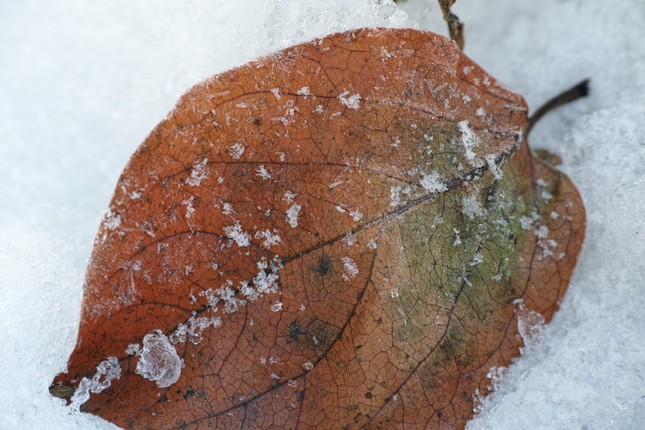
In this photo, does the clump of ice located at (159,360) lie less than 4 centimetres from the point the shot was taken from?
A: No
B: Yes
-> A: No
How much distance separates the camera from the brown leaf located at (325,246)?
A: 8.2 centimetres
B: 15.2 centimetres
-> A: 8.2 centimetres
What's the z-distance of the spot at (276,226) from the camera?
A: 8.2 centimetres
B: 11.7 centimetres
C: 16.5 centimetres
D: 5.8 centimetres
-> A: 8.2 centimetres
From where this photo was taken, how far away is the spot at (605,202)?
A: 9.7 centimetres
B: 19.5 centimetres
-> A: 9.7 centimetres
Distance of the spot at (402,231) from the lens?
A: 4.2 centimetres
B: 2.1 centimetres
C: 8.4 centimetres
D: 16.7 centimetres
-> C: 8.4 centimetres
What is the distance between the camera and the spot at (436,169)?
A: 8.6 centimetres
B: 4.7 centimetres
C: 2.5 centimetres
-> A: 8.6 centimetres
